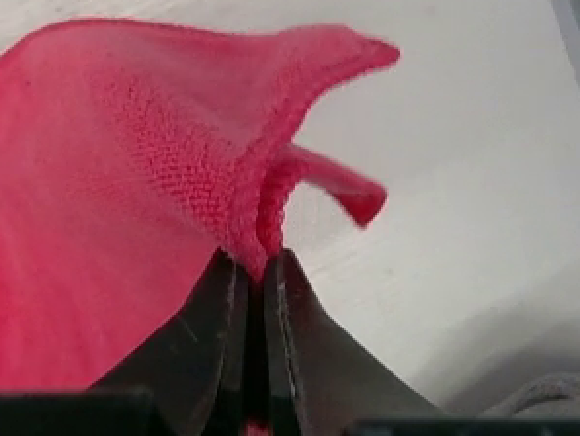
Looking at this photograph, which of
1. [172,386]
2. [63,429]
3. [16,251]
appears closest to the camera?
[63,429]

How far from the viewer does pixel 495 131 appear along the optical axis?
15.80 inches

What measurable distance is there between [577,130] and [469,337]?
0.124 meters

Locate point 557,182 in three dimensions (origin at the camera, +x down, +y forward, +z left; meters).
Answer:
(-0.019, 0.415, -0.143)

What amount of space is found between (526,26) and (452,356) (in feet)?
0.584

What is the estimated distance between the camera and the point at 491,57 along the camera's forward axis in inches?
15.50

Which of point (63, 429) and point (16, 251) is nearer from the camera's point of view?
point (63, 429)

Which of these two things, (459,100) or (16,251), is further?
(459,100)

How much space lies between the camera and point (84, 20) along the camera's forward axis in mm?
346

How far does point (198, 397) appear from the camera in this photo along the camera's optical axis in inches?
3.03

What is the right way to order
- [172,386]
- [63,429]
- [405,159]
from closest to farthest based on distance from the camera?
1. [63,429]
2. [172,386]
3. [405,159]

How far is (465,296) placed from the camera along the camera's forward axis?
1.361ft

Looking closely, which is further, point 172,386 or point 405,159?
point 405,159

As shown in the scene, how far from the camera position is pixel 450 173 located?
0.400 m

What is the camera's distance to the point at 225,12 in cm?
36.1

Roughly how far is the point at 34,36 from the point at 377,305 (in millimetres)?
216

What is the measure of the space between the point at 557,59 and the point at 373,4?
104 millimetres

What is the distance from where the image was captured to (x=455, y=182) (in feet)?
1.318

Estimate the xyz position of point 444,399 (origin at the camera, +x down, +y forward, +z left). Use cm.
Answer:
(9.7, 42.4, -8.3)

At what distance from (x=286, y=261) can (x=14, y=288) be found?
25.8cm

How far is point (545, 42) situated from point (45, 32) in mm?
251

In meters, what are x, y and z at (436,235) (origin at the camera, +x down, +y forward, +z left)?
(0.009, 0.405, -0.076)

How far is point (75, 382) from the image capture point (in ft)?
1.220
